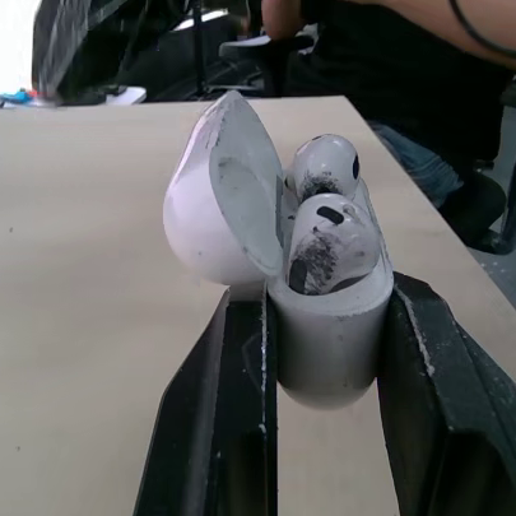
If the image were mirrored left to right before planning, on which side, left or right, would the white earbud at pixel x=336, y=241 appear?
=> left
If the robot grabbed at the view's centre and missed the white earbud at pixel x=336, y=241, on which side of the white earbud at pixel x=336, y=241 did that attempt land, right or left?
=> left
